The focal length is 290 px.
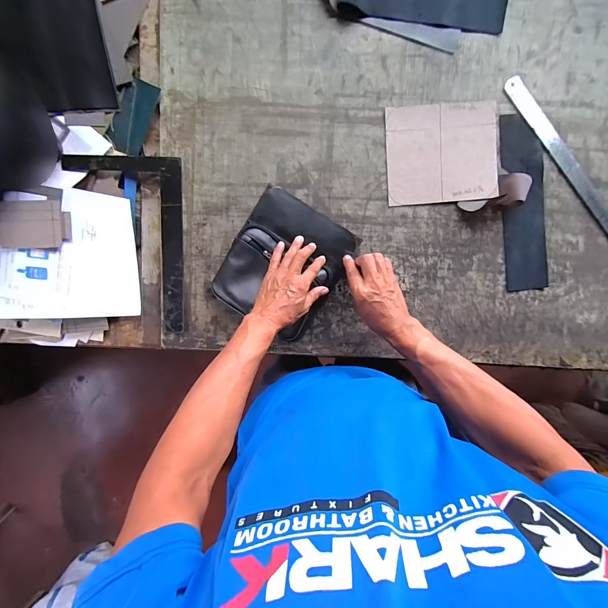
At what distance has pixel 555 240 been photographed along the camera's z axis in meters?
0.539

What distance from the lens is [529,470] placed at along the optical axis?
1.011ft

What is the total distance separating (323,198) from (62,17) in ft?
1.700

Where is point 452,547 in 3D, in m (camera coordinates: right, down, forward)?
(0.097, 0.159, 0.193)

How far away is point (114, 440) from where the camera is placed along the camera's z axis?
5.250 ft

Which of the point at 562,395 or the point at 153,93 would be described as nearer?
the point at 153,93

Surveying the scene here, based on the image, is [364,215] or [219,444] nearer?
[219,444]

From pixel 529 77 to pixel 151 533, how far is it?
81.7 cm

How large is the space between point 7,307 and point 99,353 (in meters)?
1.108

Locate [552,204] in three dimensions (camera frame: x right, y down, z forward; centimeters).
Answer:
(44.5, -17.8, 52.9)

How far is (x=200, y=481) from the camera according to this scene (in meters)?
0.304

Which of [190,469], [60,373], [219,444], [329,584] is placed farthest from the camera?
[60,373]

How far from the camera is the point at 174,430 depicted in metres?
0.314

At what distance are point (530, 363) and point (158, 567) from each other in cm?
63.9

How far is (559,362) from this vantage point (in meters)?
0.555

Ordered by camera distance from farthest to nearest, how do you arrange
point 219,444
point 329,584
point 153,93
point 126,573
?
point 153,93 → point 219,444 → point 126,573 → point 329,584

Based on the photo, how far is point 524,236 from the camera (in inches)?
21.08

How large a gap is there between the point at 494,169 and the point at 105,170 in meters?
0.689

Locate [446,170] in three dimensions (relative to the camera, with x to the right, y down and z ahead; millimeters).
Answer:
(250, -234, 519)

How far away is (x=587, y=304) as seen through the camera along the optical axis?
0.548 meters

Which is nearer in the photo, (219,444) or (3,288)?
(219,444)

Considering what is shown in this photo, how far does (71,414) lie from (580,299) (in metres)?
2.006

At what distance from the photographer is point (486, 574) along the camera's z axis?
0.175 metres
